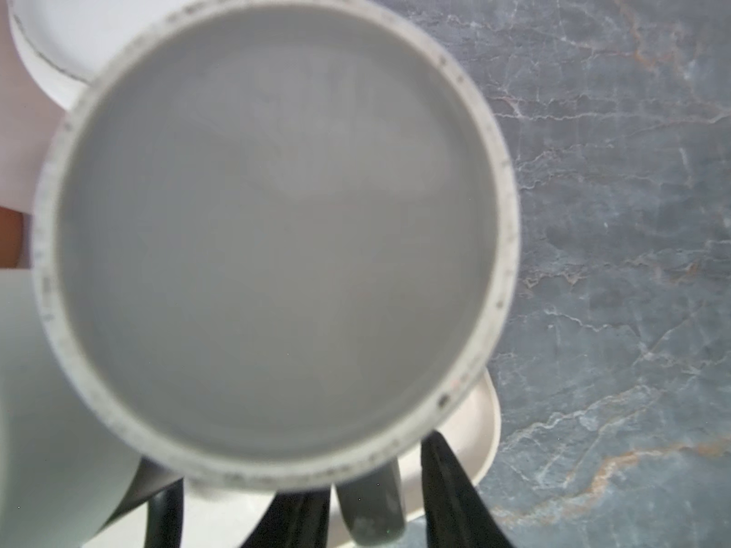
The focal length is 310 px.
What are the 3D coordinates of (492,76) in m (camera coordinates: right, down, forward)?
(0.075, -0.108, 0.176)

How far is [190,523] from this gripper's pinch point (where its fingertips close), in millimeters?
118

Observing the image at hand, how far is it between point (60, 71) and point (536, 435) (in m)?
0.227

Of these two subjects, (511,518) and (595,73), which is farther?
(595,73)

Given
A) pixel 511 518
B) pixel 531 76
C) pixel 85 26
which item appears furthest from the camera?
pixel 531 76

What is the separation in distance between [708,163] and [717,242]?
0.144 feet

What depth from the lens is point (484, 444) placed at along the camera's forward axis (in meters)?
0.145

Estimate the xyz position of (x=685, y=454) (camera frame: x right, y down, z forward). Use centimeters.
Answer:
(16.8, 8.8, 15.5)

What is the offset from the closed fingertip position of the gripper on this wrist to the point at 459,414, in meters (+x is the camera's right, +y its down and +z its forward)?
(0.045, 0.016, 0.057)

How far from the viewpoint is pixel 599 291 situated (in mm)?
163

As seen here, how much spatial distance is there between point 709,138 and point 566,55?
95mm

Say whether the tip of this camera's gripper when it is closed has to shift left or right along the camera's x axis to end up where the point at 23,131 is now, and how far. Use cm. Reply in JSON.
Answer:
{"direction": "left", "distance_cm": 12.1}

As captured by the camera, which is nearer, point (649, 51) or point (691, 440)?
point (691, 440)

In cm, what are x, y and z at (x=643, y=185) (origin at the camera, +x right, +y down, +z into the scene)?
(16.0, -4.8, 16.9)

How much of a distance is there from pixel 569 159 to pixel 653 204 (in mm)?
53

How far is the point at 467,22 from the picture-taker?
179mm

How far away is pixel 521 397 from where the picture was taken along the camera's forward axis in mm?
157

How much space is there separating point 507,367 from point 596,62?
0.581ft

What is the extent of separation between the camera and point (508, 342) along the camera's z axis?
0.160 m

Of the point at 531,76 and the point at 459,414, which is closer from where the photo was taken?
the point at 459,414

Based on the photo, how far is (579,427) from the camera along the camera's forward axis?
156mm

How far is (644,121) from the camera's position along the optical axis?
173mm

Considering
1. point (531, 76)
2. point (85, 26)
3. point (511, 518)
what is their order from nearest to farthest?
point (85, 26)
point (511, 518)
point (531, 76)

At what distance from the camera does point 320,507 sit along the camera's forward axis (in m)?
0.077

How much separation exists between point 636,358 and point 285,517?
0.620 feet

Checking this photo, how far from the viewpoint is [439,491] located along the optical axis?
7.2 centimetres

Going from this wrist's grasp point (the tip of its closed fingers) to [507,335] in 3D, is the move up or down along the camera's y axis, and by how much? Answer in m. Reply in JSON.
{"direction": "up", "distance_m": 0.019}
